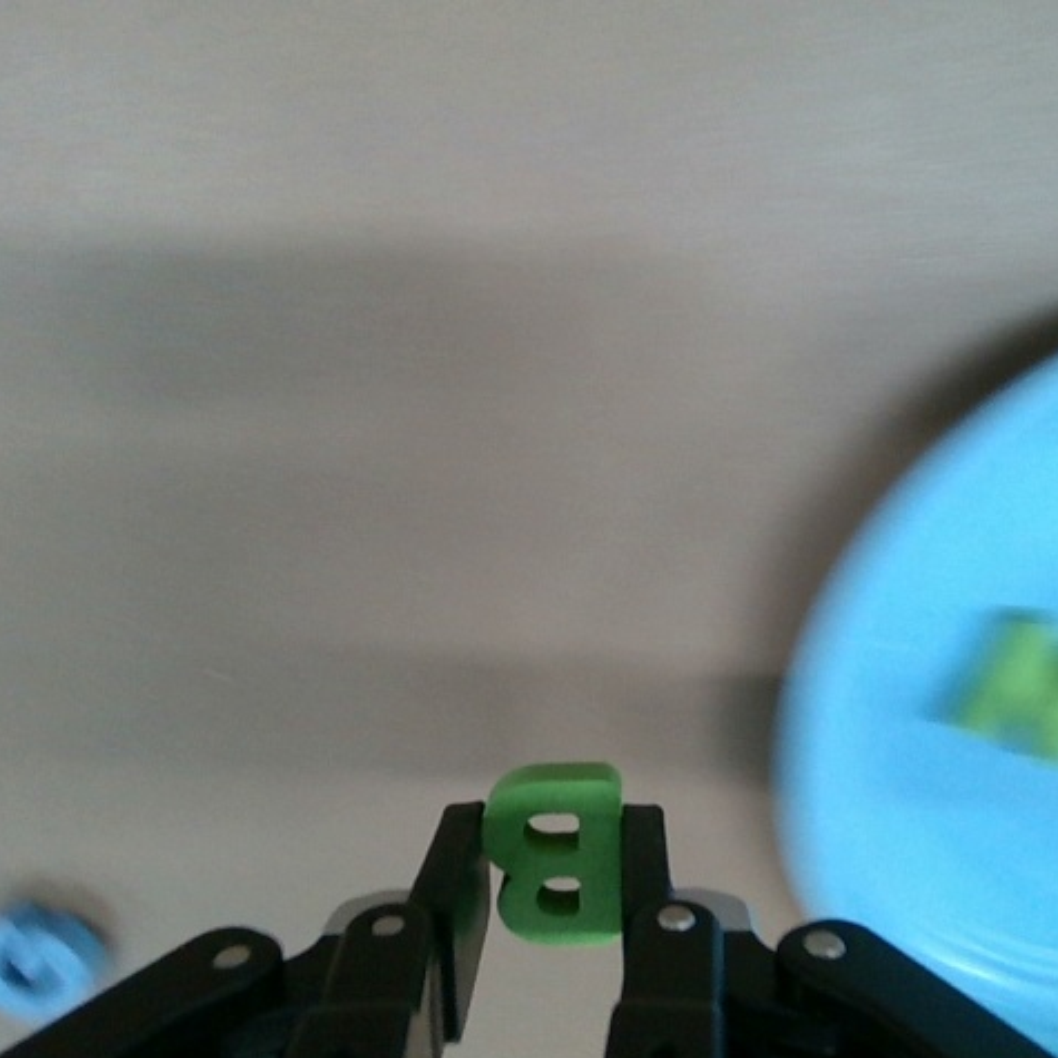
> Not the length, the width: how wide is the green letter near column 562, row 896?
About 23 millimetres
